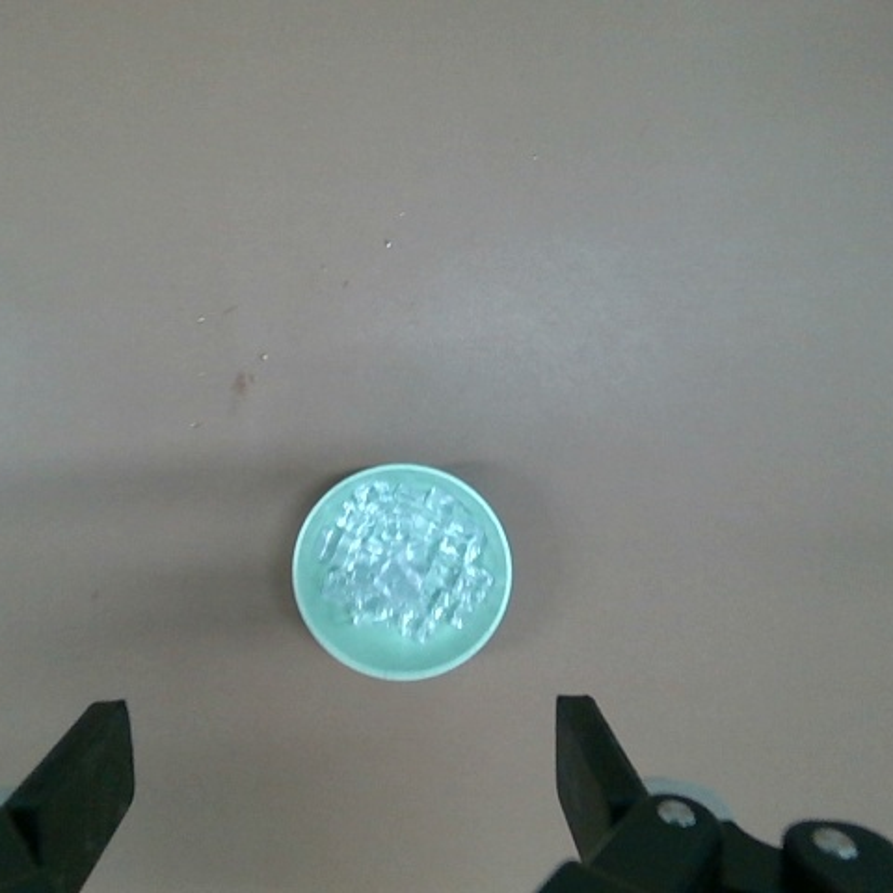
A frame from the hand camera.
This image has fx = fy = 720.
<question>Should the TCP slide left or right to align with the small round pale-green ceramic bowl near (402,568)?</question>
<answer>Right.</answer>
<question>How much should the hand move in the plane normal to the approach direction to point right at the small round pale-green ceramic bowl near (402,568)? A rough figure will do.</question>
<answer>2 centimeters to the right, 5 centimeters down.</answer>
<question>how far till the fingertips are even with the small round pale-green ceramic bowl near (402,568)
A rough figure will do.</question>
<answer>Roughly 30 centimeters.</answer>
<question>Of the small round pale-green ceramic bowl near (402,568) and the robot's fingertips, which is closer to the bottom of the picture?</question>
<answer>The robot's fingertips.</answer>
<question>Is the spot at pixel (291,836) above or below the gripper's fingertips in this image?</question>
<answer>Below.</answer>
